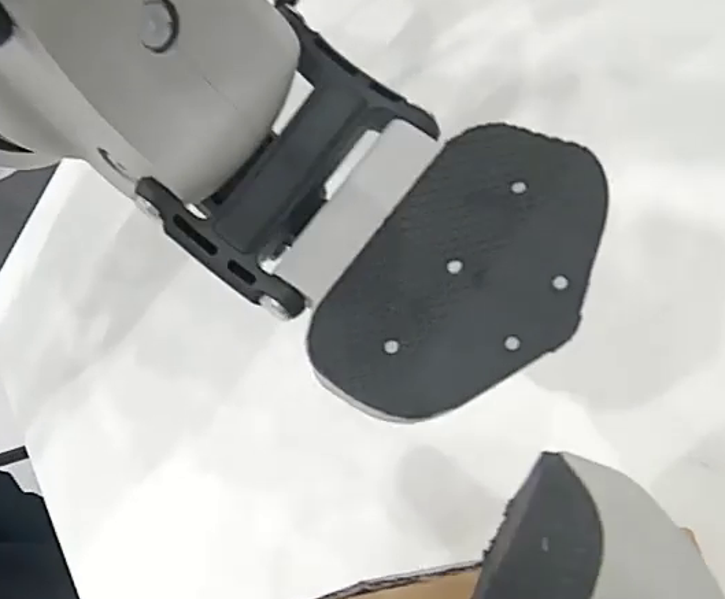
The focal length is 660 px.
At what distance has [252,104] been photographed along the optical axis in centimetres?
14.1

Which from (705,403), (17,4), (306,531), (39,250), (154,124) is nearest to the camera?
(17,4)

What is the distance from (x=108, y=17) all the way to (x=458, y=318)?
0.273ft

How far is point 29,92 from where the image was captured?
0.448 feet

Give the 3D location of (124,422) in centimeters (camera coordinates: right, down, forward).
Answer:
(-12.5, 6.5, 32.5)

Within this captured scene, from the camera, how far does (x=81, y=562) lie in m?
0.32

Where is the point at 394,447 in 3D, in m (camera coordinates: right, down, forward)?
(0.011, 0.056, 0.243)

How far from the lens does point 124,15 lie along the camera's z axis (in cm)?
11.9

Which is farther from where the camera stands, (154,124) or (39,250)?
(39,250)

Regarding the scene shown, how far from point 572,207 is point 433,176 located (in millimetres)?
27

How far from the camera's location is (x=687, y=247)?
0.699ft

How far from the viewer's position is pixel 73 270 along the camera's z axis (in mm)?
382

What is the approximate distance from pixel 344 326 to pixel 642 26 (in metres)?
0.17

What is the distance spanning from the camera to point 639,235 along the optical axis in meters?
0.22

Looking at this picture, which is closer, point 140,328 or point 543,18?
point 543,18

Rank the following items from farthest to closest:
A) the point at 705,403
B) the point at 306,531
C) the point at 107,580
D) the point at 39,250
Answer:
the point at 39,250
the point at 107,580
the point at 306,531
the point at 705,403

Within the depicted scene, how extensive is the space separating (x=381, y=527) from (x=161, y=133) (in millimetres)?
164

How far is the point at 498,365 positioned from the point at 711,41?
152 millimetres

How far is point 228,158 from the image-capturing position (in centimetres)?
14.1

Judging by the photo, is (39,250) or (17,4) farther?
(39,250)

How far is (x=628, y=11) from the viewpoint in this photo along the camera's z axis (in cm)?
24.2

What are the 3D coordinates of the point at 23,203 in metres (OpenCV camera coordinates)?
(-0.444, -0.126, 0.834)

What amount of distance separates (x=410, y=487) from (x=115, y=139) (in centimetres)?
16.0
